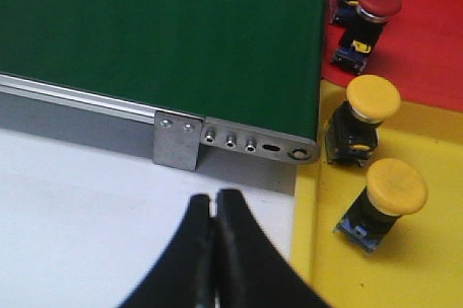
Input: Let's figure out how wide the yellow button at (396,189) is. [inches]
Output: Roughly 1.4 in
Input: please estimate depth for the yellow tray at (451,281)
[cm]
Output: Roughly 34.9 cm
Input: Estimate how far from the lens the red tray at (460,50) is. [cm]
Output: Roughly 49.1 cm
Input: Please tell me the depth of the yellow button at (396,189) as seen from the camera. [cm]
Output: Roughly 30.3 cm
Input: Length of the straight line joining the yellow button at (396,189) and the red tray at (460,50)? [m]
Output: Roughly 0.250 m
